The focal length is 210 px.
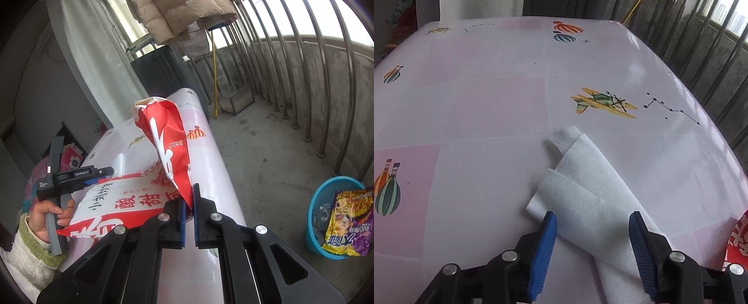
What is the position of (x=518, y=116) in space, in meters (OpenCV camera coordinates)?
(-0.040, -0.033, 0.188)

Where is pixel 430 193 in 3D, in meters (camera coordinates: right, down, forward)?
(-0.101, 0.028, 0.131)

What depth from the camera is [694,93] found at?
922 millimetres

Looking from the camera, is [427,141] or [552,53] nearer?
[427,141]

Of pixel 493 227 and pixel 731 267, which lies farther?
pixel 493 227

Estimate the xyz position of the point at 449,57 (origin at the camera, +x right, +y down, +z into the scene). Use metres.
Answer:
(-0.177, -0.148, 0.262)

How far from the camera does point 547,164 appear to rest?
6.18 inches

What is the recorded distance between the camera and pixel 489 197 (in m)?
0.135

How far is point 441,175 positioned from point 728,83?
1.063 m

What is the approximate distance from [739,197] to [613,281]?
0.531ft

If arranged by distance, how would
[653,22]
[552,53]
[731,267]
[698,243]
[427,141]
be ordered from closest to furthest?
[731,267] → [698,243] → [427,141] → [552,53] → [653,22]

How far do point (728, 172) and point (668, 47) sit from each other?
1300 millimetres

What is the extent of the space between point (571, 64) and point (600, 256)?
0.238 m

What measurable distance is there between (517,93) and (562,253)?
0.163 metres

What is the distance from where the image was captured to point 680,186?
6.01 inches

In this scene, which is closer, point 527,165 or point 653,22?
point 527,165

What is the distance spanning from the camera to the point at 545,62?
262 millimetres

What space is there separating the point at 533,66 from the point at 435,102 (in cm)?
13.0

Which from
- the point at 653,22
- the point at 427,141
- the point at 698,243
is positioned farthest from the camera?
the point at 653,22

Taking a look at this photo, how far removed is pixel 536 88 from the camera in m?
0.220

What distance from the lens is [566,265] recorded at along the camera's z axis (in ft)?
0.364

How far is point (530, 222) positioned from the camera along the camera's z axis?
127 mm

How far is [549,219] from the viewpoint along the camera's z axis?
0.355 feet
